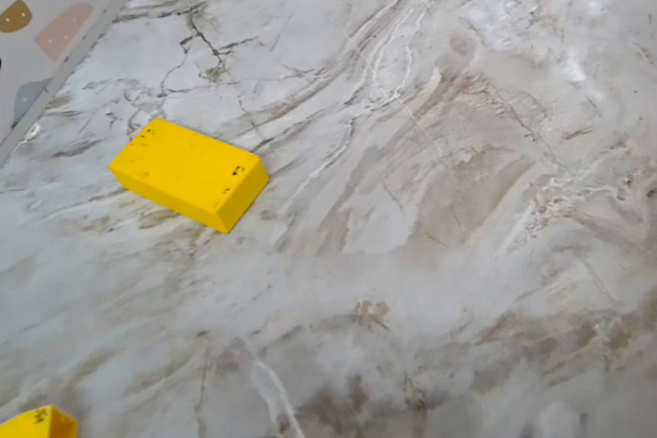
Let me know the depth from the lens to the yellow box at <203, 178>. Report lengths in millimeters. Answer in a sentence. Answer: The yellow box at <203, 178> is at a depth of 221 mm.
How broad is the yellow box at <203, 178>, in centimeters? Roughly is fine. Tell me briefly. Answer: Width-wise, the yellow box at <203, 178> comes in at 3 cm.
